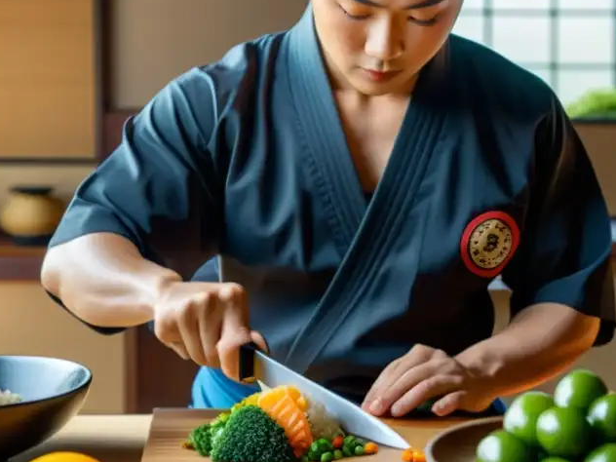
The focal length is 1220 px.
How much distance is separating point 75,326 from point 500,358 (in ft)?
10.4

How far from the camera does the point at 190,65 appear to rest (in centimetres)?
477

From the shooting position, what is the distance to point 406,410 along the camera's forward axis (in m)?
1.66

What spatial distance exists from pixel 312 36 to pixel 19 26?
3180 mm

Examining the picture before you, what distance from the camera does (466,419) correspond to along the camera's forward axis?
1.69 m

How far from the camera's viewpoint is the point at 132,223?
1.83m

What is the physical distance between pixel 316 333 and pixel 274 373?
293mm

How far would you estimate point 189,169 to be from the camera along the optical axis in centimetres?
188

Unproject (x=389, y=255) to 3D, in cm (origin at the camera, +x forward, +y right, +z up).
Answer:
(184, 12, -4)

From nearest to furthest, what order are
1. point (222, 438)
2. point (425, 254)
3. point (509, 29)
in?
point (222, 438) < point (425, 254) < point (509, 29)

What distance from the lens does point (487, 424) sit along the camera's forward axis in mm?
1432

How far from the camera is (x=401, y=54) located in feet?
5.38

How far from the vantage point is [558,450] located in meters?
1.24

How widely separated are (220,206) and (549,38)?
419 centimetres

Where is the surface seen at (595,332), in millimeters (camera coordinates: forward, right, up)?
(1896, 448, -159)

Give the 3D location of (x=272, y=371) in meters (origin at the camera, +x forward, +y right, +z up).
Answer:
(1.56, -0.05, -0.18)

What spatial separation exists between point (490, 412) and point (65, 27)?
3342mm

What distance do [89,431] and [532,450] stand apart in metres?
0.72

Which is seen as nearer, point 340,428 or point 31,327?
point 340,428

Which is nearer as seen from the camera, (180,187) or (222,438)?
(222,438)

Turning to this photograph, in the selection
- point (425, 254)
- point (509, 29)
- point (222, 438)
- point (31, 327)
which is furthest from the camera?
point (509, 29)

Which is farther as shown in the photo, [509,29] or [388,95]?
[509,29]

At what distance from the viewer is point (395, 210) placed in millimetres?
1840
